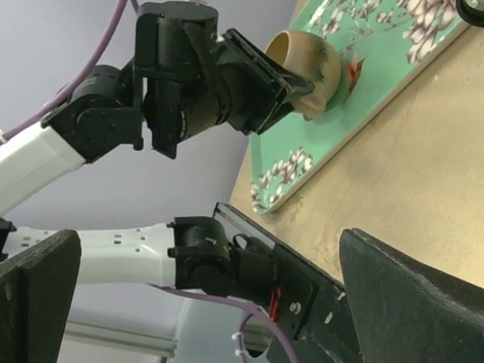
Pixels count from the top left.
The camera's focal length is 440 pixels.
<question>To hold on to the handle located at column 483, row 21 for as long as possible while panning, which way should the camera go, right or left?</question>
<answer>Right</answer>
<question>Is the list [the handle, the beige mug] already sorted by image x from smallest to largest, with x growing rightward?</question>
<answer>No</answer>
